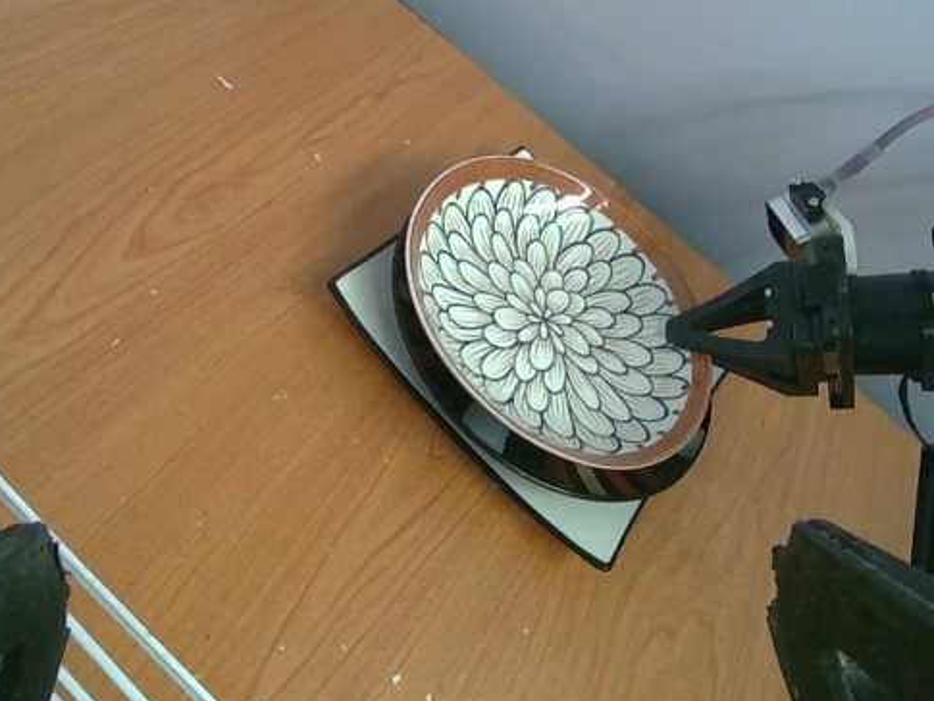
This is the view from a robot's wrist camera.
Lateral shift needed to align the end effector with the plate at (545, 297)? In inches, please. 3.3 inches right
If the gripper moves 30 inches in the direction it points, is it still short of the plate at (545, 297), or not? No
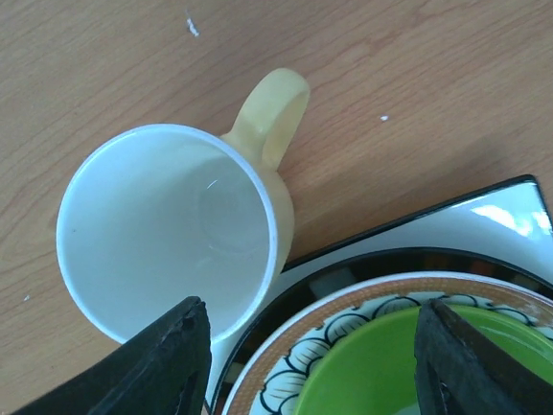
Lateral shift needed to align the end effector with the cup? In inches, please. 2.9 inches left
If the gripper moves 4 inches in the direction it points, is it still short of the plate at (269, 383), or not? No
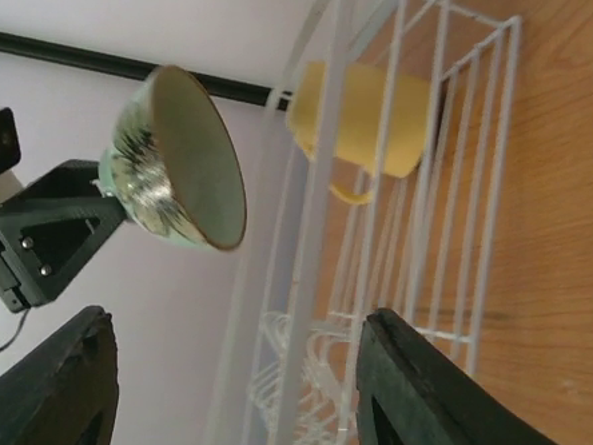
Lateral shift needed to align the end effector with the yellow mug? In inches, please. 4.1 inches right
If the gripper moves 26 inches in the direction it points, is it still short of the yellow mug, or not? No
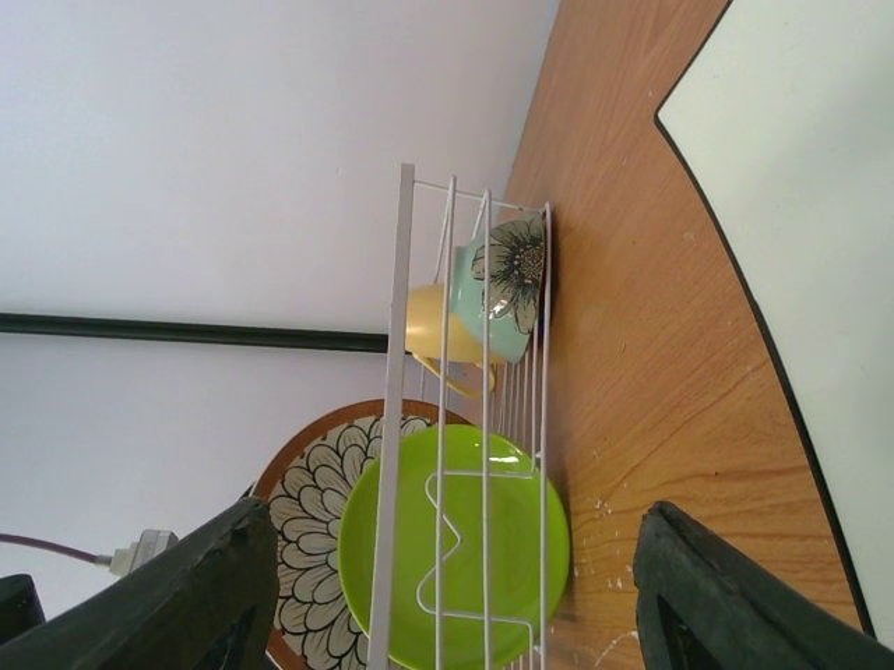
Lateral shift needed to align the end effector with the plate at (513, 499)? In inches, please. 1.5 inches right
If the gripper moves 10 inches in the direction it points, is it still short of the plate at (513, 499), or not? No
